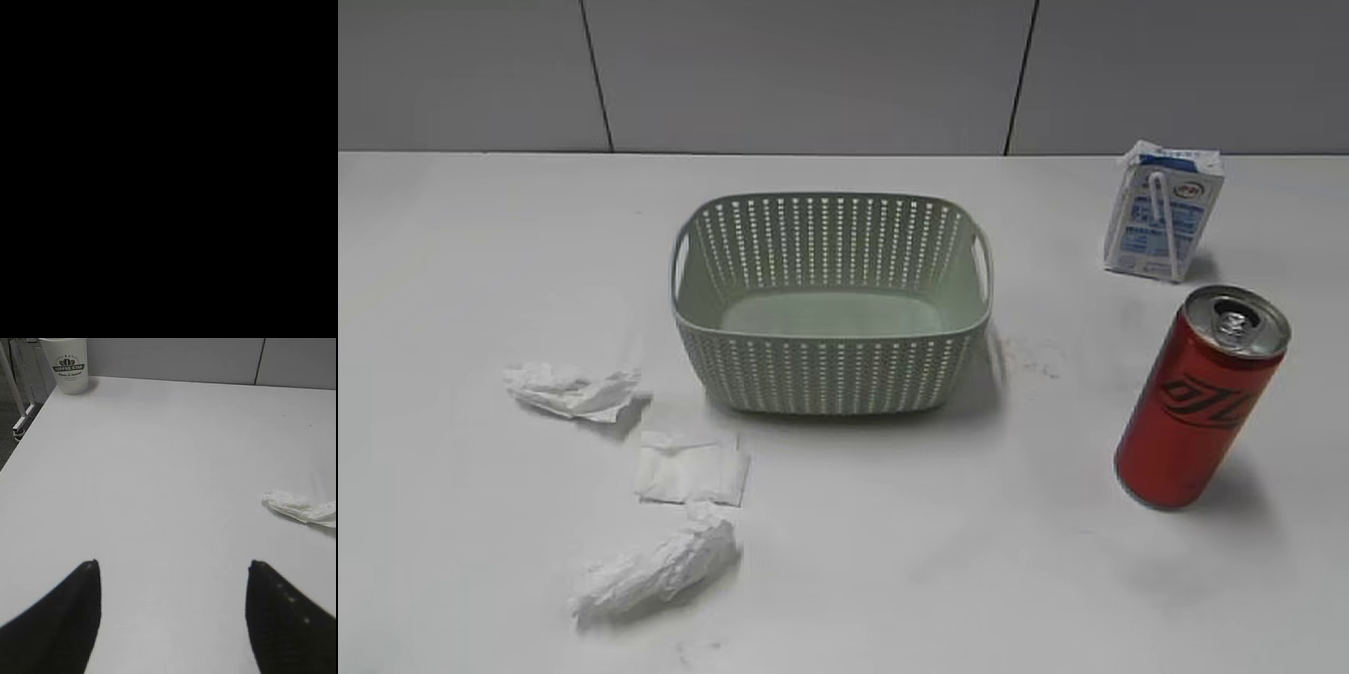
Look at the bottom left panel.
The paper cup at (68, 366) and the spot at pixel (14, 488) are 26.4 centimetres apart.
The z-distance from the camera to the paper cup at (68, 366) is 61.5 centimetres.
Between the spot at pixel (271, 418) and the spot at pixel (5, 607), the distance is 51.4 centimetres.
